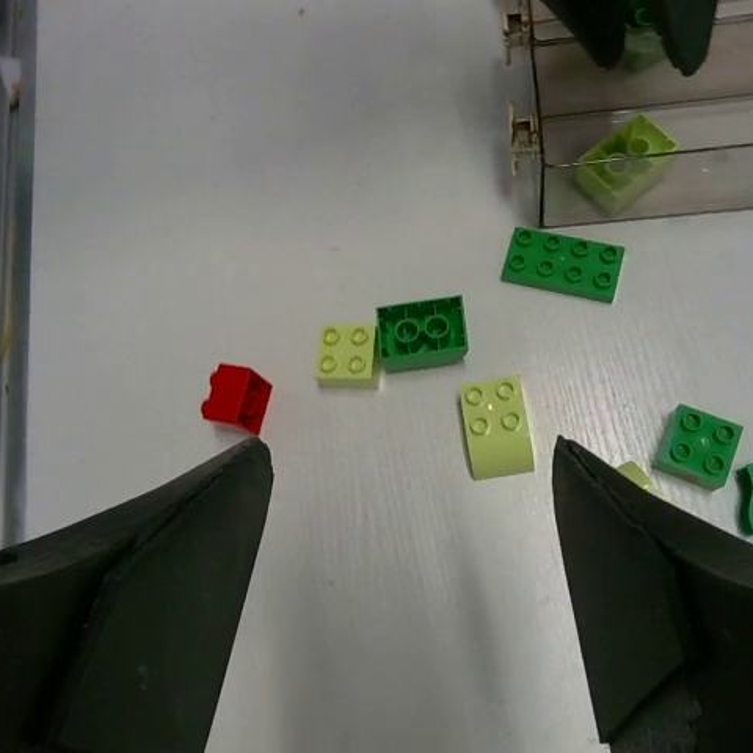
Q: For the red lego at column 236, row 403 to have a larger x coordinate than the pale yellow-green lego at column 493, row 411, which way must the x-axis increase across the image: left or right?
A: left
Q: Is the pale yellow-green lego at column 493, row 411 closer to the image's left edge than to its right edge?
A: no
Q: If this photo were mirrored horizontally, which would appear on the right, the green lego at column 556, row 262 or the red lego at column 236, row 403?
A: the red lego
Q: In the camera image, the green lego at column 556, row 262 is present on which side of the green brick at column 421, row 333: right or left?
A: right
